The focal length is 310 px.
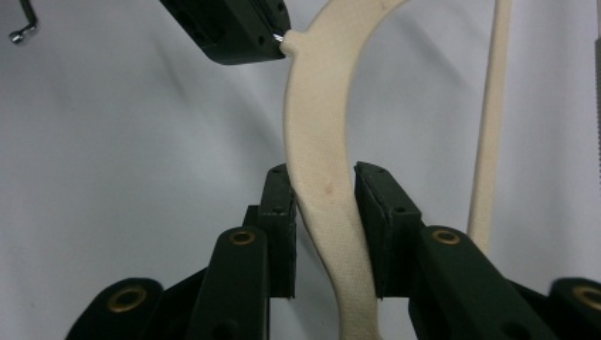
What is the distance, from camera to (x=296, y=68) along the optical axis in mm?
93

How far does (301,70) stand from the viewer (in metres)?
0.09

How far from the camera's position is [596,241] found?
14.5 cm

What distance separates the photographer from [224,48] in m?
0.10

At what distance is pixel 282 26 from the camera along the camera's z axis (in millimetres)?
101

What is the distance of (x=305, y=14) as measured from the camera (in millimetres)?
165
